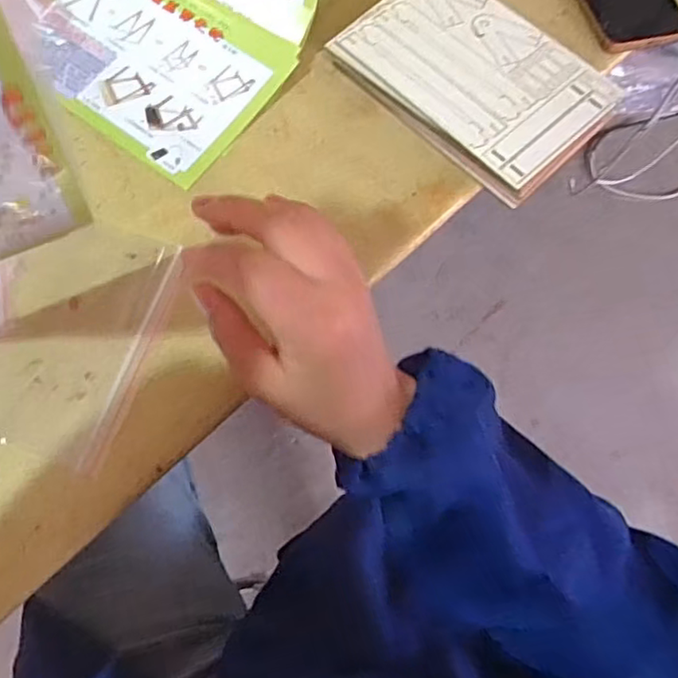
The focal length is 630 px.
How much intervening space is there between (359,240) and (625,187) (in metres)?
1.039

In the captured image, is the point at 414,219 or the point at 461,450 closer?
the point at 461,450

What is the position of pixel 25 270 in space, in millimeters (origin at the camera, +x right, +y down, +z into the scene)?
(-211, -45, 401)

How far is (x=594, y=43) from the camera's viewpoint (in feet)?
1.718

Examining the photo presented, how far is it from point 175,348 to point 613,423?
106.6cm

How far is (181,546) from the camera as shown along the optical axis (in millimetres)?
547

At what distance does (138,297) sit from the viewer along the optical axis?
1.335ft

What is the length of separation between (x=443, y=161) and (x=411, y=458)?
241 mm

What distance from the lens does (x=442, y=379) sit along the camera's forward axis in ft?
1.157

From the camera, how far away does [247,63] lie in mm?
468

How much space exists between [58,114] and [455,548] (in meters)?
0.388

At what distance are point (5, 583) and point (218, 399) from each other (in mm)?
154

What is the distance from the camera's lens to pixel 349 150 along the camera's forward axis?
468mm

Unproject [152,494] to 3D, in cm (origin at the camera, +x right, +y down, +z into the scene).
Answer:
(-16.6, 13.6, 55.6)

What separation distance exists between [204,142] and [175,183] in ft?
0.134

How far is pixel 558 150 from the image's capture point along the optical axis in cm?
46.5

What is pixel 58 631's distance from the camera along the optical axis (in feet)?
1.627

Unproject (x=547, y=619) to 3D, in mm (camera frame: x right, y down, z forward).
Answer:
(102, 139, 356)

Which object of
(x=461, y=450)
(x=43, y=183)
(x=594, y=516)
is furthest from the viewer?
(x=594, y=516)

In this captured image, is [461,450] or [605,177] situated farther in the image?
[605,177]

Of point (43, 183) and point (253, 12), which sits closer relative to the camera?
point (43, 183)

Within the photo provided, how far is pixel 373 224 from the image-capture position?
45.2 cm

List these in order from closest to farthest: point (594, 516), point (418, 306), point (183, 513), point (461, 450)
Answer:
point (461, 450), point (594, 516), point (183, 513), point (418, 306)
